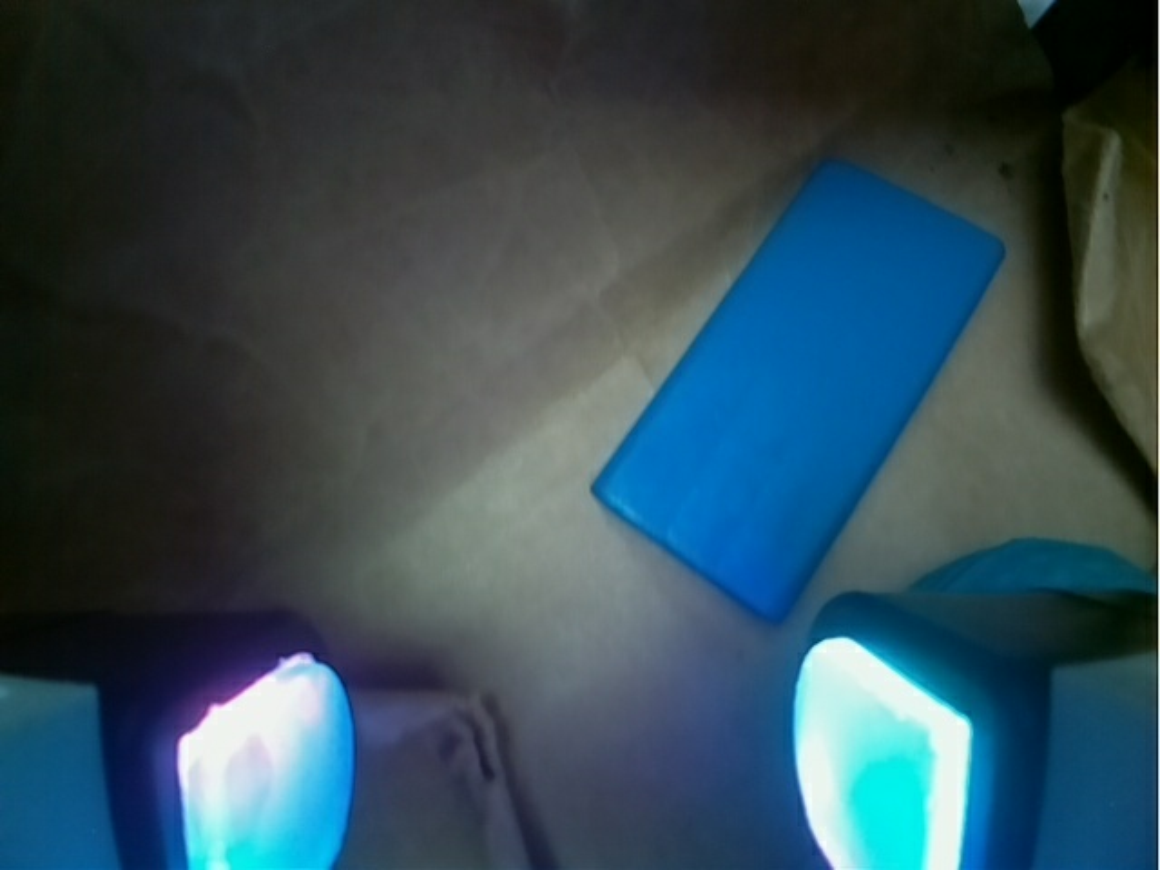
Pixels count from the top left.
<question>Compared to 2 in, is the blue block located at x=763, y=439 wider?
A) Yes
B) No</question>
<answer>B)</answer>
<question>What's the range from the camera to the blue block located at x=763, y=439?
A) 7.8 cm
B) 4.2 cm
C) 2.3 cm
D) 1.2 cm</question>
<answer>A)</answer>
